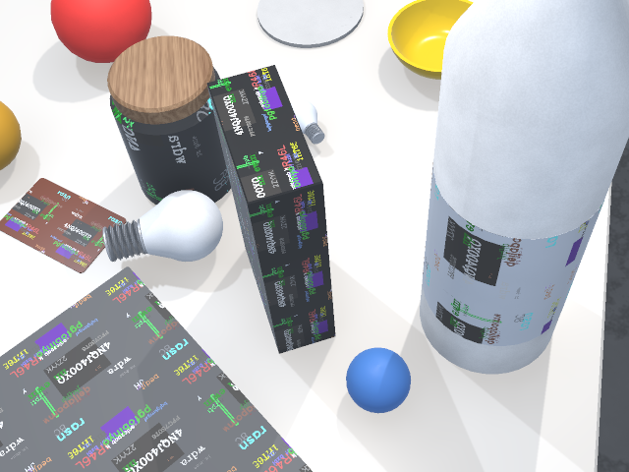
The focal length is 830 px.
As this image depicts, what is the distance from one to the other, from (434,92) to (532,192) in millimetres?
312

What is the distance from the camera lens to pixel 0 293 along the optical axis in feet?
1.93

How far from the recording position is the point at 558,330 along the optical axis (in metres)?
0.55

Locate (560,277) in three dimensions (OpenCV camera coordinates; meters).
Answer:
(0.131, 0.022, 0.445)

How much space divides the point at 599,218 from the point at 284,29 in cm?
30.6

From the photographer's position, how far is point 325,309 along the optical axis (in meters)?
0.52

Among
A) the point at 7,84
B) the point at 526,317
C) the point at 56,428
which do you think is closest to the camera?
the point at 526,317

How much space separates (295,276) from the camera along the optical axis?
1.564ft

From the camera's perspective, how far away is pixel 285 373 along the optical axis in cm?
54.0

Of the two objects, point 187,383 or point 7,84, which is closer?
point 187,383

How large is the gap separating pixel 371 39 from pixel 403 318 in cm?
26.8

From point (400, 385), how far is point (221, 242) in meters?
0.18

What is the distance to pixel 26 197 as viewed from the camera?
0.63 m

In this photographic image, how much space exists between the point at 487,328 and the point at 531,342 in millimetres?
38

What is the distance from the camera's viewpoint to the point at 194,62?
547 mm

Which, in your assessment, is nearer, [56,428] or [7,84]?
[56,428]

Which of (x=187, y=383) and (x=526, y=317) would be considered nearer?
(x=526, y=317)

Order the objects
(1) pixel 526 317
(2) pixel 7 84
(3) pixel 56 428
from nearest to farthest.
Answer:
(1) pixel 526 317 < (3) pixel 56 428 < (2) pixel 7 84

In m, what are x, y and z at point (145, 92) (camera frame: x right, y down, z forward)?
(-0.109, -0.092, 0.534)

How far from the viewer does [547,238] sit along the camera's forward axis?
404 millimetres

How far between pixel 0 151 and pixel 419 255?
0.32m

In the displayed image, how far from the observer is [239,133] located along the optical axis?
435 millimetres

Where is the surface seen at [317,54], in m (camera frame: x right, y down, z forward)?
(0.003, -0.153, 0.702)
